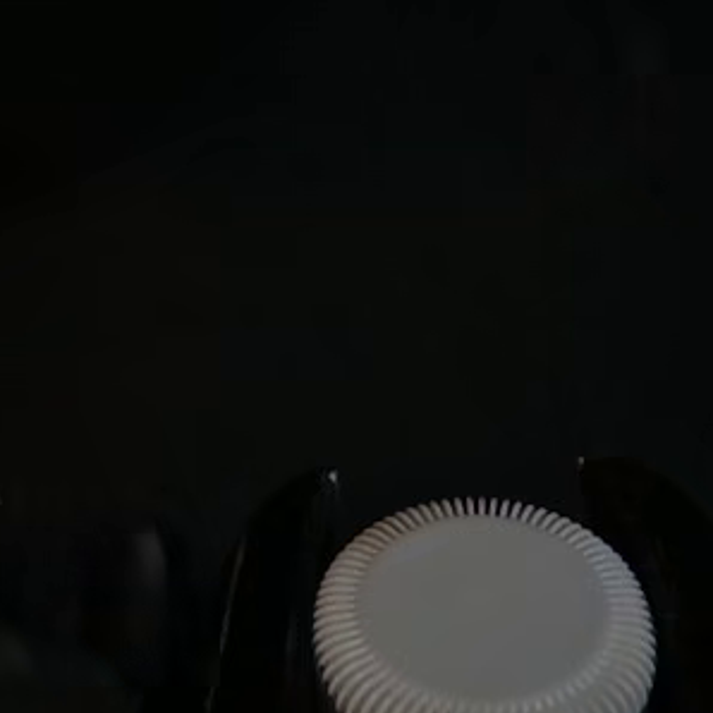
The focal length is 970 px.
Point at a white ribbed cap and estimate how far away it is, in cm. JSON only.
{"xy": [482, 628], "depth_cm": 7.5}
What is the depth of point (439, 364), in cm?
61.8
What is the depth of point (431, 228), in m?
0.62
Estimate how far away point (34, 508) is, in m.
0.61
